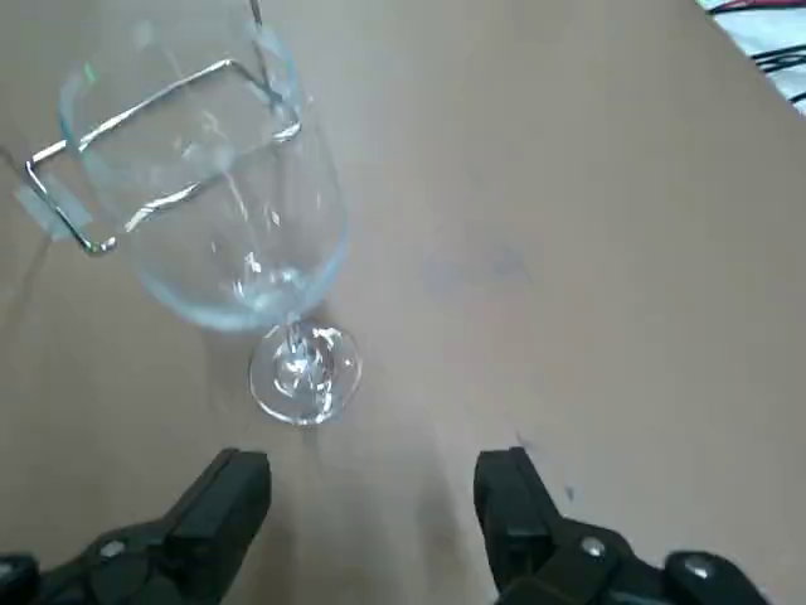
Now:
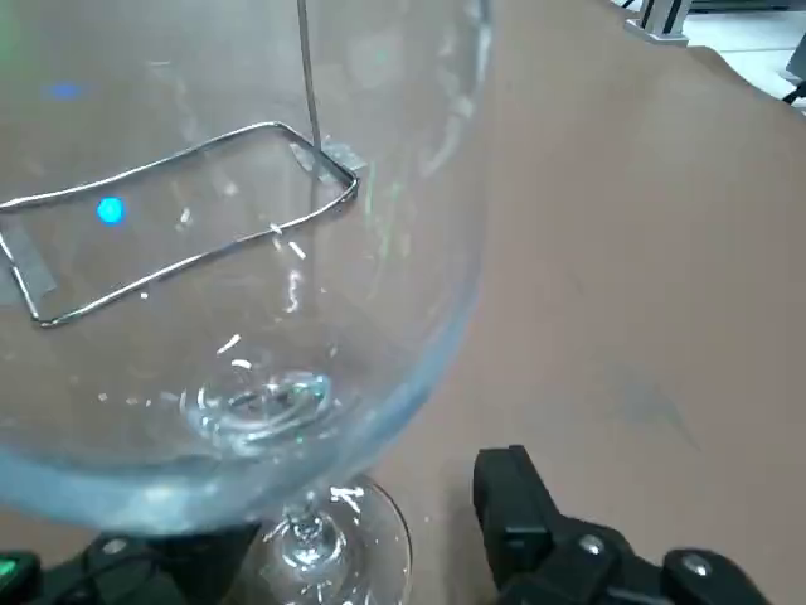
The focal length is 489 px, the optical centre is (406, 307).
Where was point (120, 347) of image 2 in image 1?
[158, 254]
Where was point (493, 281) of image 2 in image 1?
[413, 184]
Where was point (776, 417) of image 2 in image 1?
[588, 267]
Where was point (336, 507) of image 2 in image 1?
[317, 340]
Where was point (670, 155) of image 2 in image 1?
[567, 55]
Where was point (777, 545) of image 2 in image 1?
[566, 339]
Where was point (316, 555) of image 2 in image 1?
[305, 362]
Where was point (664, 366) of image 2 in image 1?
[524, 238]
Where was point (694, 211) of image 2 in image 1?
[574, 110]
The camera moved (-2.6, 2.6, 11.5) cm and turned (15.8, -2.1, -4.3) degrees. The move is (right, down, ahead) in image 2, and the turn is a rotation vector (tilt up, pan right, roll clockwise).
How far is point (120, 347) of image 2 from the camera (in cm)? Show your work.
Match in image 1: (158, 254)
Lens distortion: small
With the camera's turn undone = (158, 254) rotated by (-15.8, 2.1, 4.3) degrees = (179, 372)
Disparity in x = 179 − 120 = 59 px
Pixels from centre = 179 − 406 = -227 px
Depth = (focal length × move right − pixels from centre × move ahead) ÷ disparity = (489 × (-2.6) − (-227) × 11.5) ÷ 59 = (-1271.4 − (-2610.5)) ÷ 59 = 1339.1 ÷ 59 = 22.7 cm
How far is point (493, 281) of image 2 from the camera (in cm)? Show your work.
Match in image 1: (413, 184)
Lens distortion: small
With the camera's turn undone = (413, 184) rotated by (-15.8, 2.1, 4.3) degrees = (435, 323)
Disparity in x = 435 − 493 = -58 px
Pixels from centre = 435 − 406 = 29 px
Depth = (focal length × move right − pixels from centre × move ahead) ÷ disparity = (489 × (-2.6) − 29 × 11.5) ÷ (-58) = (-1271.4 − 333.5) ÷ (-58) = -1604.9 ÷ (-58) = 27.7 cm
